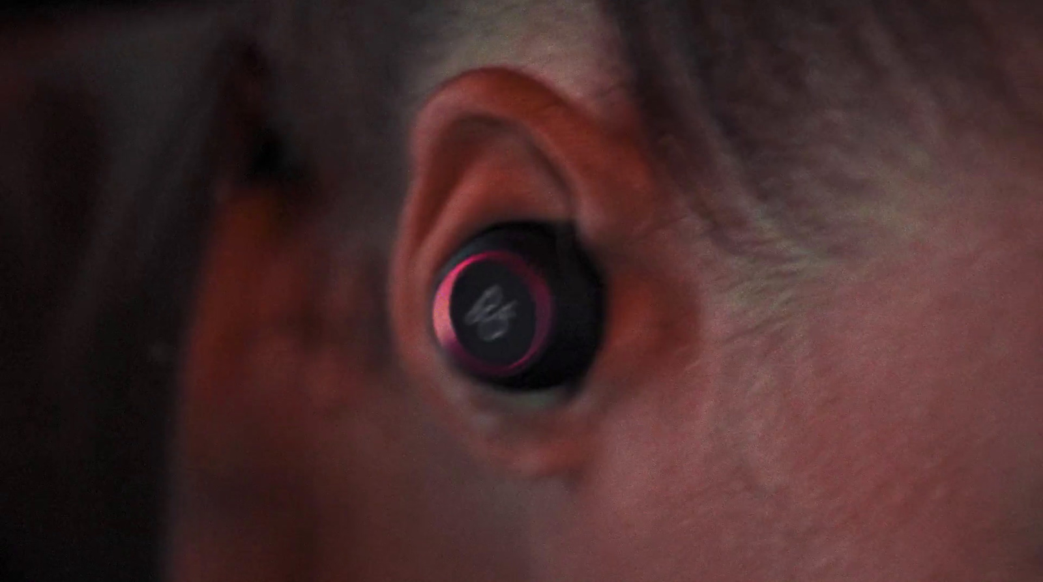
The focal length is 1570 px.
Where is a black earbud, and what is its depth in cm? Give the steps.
Pixel: (519, 305)
Edge pixels: (434, 293), (603, 318)
Span in pixels = √((603 - 434)² + (318 - 293)²) = 171 px
Real span ≈ 2.5 cm
Distance from the camera = focal length · real span / span in pixels = 1570 · 2.5 / 171 = 23.0 cm
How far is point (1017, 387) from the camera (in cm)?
21.4
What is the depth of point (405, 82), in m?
0.25
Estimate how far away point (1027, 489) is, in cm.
21.6
